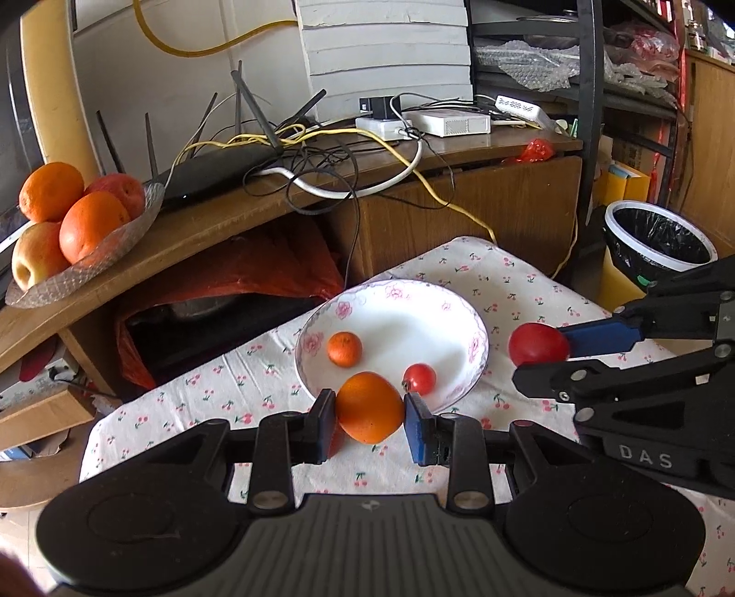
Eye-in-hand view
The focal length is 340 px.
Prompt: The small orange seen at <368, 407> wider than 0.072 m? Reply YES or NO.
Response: NO

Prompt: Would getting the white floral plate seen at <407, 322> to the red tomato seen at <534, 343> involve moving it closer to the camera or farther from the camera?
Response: Closer

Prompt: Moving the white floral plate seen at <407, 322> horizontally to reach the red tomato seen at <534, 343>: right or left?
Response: Right

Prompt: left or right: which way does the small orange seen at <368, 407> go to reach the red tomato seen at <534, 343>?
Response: Right

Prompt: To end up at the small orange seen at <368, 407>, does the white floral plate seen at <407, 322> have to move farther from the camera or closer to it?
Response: Closer

